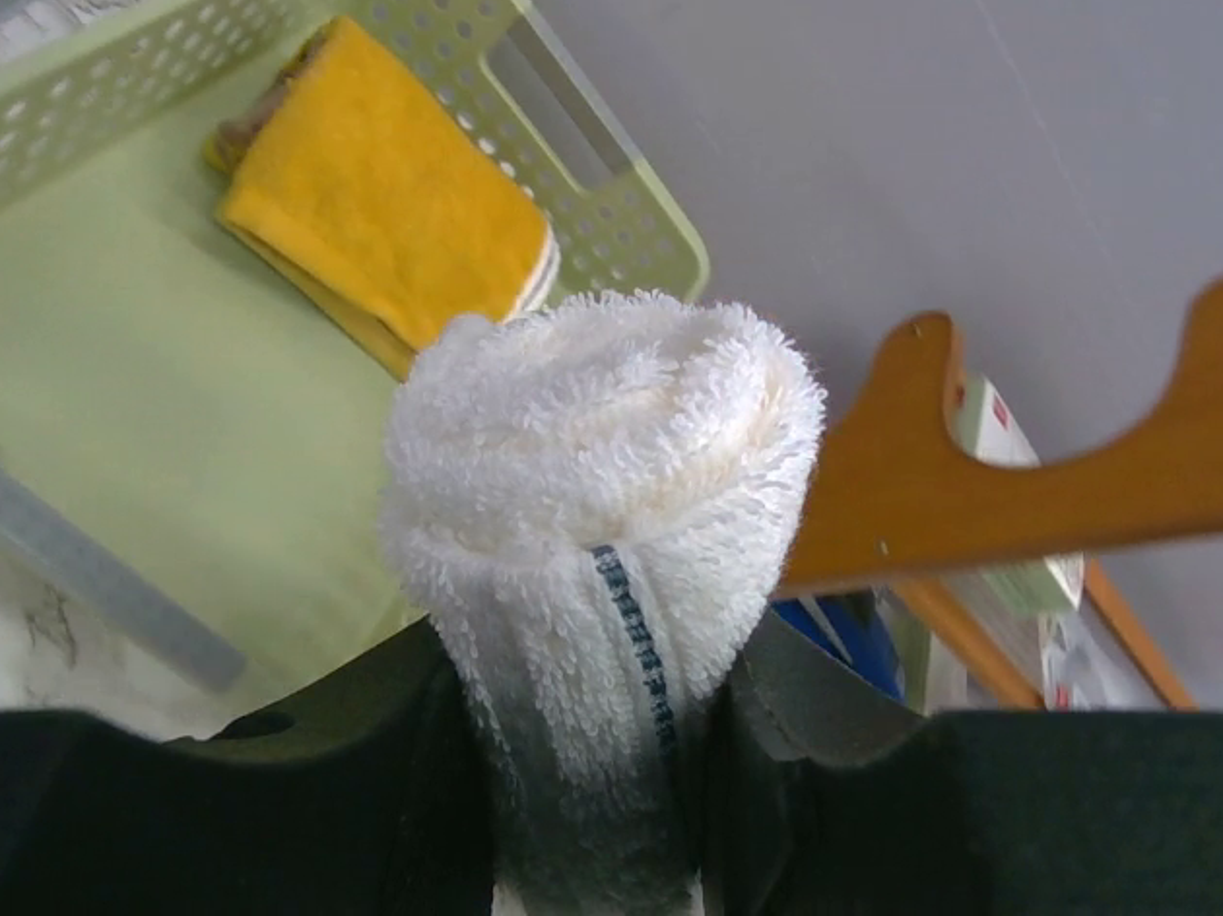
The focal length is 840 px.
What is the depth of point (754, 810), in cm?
7.1
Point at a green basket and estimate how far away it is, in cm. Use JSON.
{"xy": [76, 358], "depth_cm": 28.3}
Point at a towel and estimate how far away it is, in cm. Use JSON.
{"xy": [608, 422], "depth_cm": 9.7}
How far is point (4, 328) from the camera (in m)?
0.270
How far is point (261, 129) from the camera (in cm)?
30.4
